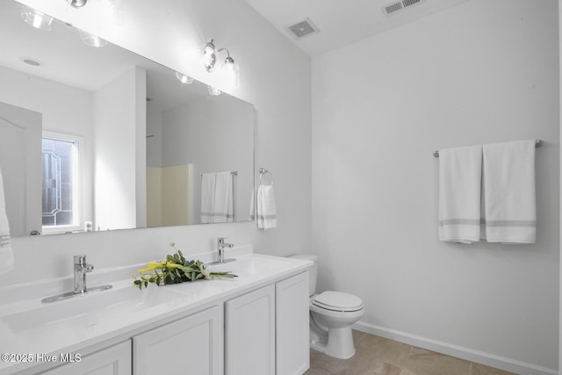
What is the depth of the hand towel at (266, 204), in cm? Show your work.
Edge pixels: (267, 184), (266, 229)
True size ≈ 34.3 cm
Size in the image = sqrt((267 - 266)^2 + (229 - 184)^2) = 45 px
Focal length ≈ 300 px
Depth = focal length * true size / size in the image = 300 * 34.3 / 45 = 228.7 cm
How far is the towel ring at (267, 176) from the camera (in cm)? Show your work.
Edge pixels: (266, 168), (266, 185)
True size ≈ 13.2 cm
Size in the image = 185 - 168 = 17 px
Depth = focal length * true size / size in the image = 300 * 13.2 / 17 = 232.9 cm
